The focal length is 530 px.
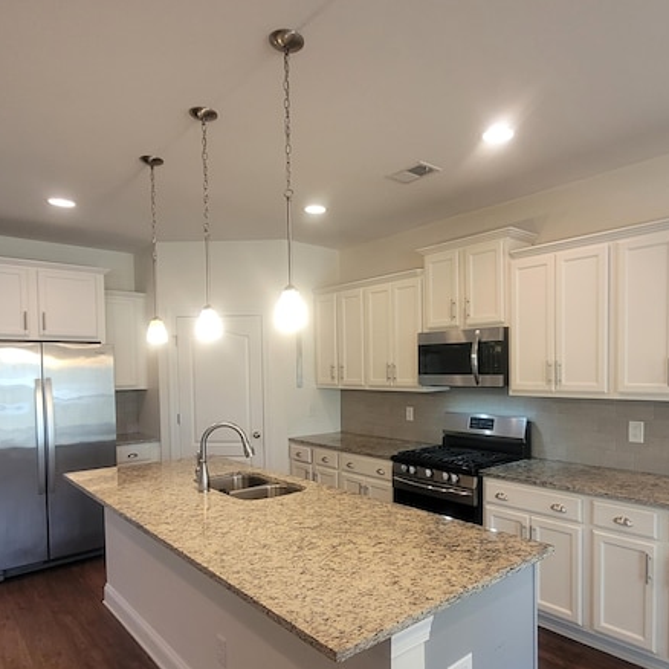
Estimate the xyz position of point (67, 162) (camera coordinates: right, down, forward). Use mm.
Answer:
(-1463, -939, 3193)

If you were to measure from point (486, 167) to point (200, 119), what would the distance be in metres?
1.59

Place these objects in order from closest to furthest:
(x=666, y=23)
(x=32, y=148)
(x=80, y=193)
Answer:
(x=666, y=23) → (x=32, y=148) → (x=80, y=193)

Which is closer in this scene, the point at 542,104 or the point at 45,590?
the point at 542,104

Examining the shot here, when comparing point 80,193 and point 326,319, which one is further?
point 326,319

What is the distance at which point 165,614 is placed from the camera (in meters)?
2.71

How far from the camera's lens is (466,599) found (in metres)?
1.55

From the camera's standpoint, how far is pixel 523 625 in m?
1.76

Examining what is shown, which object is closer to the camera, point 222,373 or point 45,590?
point 45,590

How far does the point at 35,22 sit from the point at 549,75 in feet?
6.08

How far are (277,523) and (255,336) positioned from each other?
303 cm

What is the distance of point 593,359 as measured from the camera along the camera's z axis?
2.89m

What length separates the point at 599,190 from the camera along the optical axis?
3213mm

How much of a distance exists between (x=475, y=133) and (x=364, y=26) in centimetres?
98

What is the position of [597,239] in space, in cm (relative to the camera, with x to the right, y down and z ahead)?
(148, -53, 288)

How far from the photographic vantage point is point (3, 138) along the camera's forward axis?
287 cm

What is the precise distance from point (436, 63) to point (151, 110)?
128 centimetres

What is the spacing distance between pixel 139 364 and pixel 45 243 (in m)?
1.32

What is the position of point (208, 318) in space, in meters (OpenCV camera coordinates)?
(-0.65, -0.07, 2.85)

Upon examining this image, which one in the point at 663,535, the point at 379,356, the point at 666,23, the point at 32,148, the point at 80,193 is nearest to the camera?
the point at 666,23

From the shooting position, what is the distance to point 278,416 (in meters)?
4.94

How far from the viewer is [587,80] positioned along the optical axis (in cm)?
215

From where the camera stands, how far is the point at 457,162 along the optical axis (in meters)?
3.07
